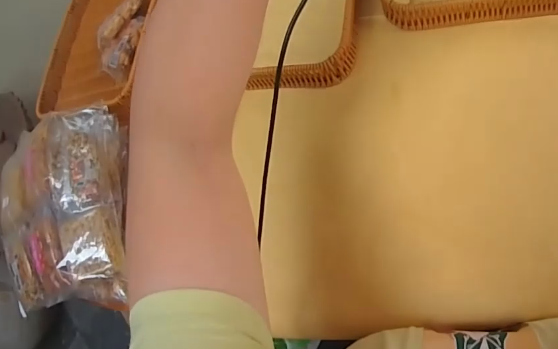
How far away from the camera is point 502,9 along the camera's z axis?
0.33m

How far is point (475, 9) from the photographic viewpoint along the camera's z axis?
34.1 cm

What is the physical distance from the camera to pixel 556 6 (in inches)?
12.07

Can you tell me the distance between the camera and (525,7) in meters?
0.32

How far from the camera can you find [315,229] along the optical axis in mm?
385

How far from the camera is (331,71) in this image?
385mm

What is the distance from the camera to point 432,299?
1.070ft
